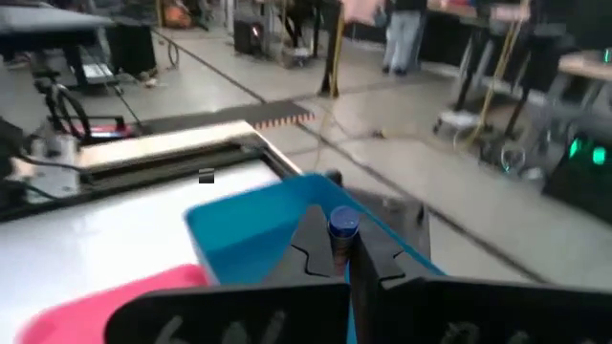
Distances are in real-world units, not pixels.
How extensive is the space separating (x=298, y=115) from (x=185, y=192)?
2566 mm

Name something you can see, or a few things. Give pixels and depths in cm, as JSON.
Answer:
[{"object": "blue crayon", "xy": [342, 232], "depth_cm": 8.9}]

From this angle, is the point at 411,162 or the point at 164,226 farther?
the point at 411,162

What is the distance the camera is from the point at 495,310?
37 millimetres

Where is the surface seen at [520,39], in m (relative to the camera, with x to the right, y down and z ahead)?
(1.528, -0.972, 2.226)

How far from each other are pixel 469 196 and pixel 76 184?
2207 millimetres

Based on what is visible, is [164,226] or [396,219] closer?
[164,226]

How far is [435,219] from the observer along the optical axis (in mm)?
1876

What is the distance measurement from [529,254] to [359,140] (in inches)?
57.30

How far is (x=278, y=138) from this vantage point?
259.3 centimetres

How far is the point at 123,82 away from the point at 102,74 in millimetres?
264

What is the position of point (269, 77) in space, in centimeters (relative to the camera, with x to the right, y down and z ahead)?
(-51.5, -120.6, 390.7)

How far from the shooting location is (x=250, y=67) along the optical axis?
424.6 cm

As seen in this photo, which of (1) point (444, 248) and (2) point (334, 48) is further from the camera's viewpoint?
(2) point (334, 48)

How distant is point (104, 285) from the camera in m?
0.325

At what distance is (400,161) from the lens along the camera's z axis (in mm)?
2430

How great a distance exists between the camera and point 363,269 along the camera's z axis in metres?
0.075

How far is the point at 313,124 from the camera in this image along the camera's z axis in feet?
9.491
